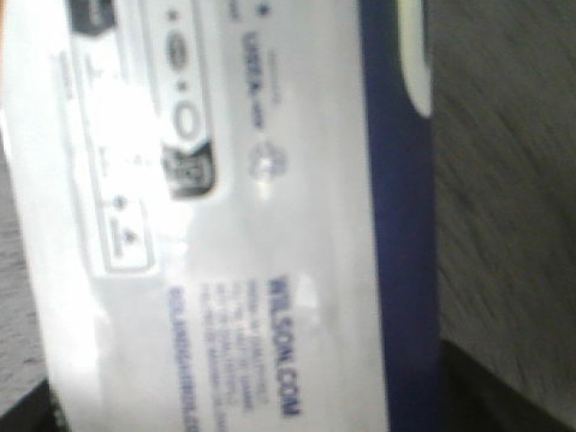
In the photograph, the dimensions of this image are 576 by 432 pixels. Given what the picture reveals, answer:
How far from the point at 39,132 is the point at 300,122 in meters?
0.03

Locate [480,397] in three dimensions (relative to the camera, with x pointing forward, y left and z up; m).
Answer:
(0.085, -0.027, -0.026)

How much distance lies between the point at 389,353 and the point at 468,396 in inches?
0.76

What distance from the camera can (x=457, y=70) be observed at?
0.665ft

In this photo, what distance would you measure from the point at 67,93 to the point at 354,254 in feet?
0.13

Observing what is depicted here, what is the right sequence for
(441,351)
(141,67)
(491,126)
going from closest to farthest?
(141,67) → (441,351) → (491,126)

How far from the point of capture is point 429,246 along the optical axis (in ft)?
0.27

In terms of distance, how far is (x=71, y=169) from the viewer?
2.75 inches

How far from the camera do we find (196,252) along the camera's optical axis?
6.9cm

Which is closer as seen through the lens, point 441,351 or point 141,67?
point 141,67

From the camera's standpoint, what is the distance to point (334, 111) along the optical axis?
2.76 inches

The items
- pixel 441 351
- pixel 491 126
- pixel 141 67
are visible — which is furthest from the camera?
pixel 491 126

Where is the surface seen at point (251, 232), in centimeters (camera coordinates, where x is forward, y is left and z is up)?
(6.9, 0.4, -0.2)

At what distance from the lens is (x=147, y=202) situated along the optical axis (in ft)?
0.23

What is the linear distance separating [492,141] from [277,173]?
0.15 metres

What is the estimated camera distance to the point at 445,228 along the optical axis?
20.6 centimetres

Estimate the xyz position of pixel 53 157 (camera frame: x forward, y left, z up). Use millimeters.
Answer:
(70, 28, 7)

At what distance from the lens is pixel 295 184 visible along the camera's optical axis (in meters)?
0.07

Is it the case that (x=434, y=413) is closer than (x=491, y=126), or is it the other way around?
(x=434, y=413)

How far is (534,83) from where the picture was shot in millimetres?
200

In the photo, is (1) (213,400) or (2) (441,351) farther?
(2) (441,351)
